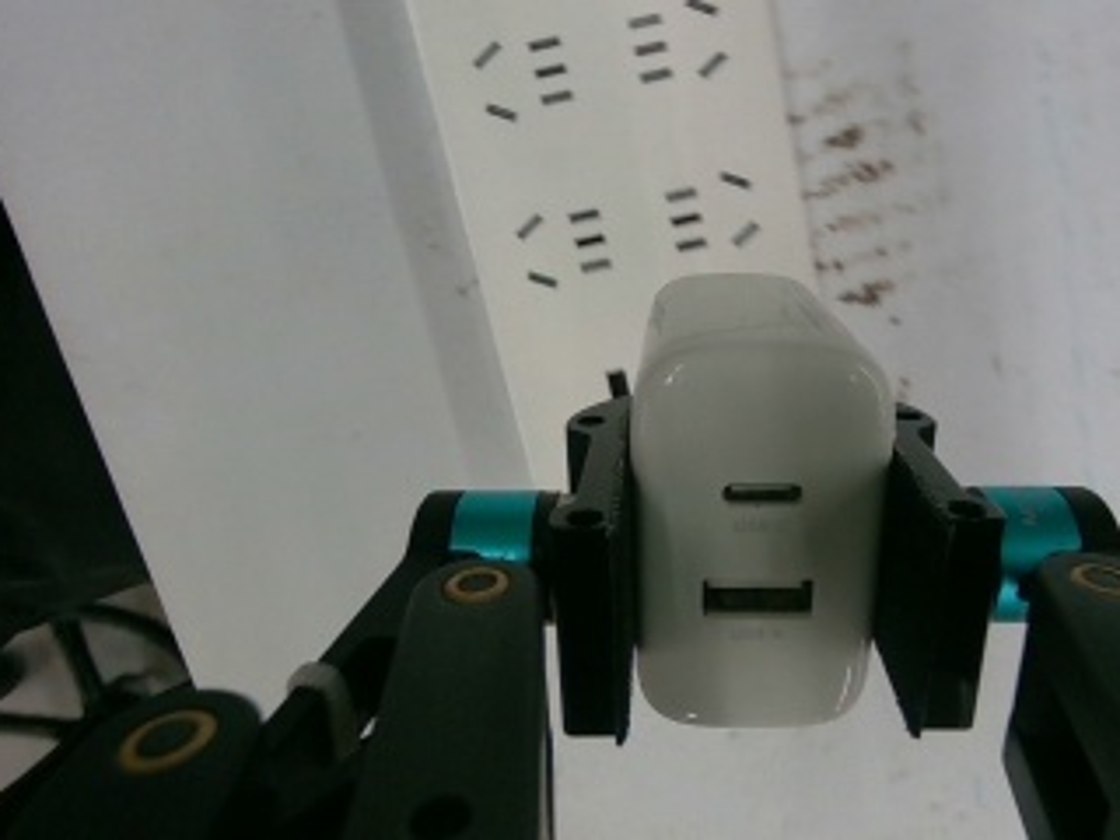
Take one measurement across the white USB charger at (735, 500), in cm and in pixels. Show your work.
Real size ≈ 2.9 cm
Opposite edges: (642, 500), (880, 500)
Size in pixels = 880 - 642 = 238 px
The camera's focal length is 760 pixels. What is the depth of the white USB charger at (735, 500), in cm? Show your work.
Distance from the camera = focal length × real size / size in pixels = 760 × 2.9 / 238 = 9.3 cm
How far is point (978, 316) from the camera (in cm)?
23.0
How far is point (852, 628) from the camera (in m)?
0.100
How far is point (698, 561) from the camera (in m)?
0.095
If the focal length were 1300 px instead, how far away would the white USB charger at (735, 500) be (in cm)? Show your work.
Distance from the camera = focal length × real size / size in pixels = 1300 × 2.9 / 238 = 15.8 cm
